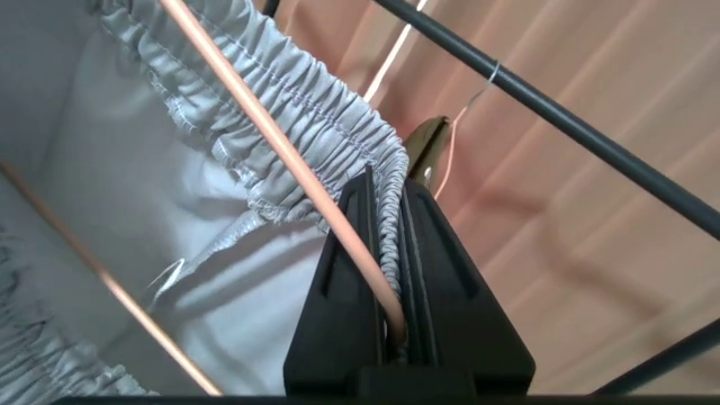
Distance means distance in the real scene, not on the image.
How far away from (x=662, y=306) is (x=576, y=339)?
0.452 feet

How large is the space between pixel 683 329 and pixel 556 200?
278mm

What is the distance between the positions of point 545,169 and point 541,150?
0.030 metres

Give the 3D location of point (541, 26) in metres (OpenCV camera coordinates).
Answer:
(0.242, -0.235, 0.476)

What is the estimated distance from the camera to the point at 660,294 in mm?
543

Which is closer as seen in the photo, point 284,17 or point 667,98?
point 667,98

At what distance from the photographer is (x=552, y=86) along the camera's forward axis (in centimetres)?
49.7

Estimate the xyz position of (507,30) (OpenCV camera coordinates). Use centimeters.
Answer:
(20.6, -23.9, 49.8)

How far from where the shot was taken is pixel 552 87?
0.498 metres

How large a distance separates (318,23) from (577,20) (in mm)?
378

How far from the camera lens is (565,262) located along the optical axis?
0.574 metres

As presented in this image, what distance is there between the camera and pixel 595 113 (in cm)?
49.1

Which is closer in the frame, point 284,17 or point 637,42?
point 637,42

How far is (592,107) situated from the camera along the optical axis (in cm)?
49.0

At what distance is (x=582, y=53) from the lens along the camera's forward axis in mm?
471

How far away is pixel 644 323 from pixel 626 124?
1.060 feet

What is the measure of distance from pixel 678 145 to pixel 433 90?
0.330 meters

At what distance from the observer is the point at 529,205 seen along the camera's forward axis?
0.570 meters

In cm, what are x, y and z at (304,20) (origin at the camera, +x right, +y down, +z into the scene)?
(-9.1, -30.9, 60.9)

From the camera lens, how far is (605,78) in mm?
473
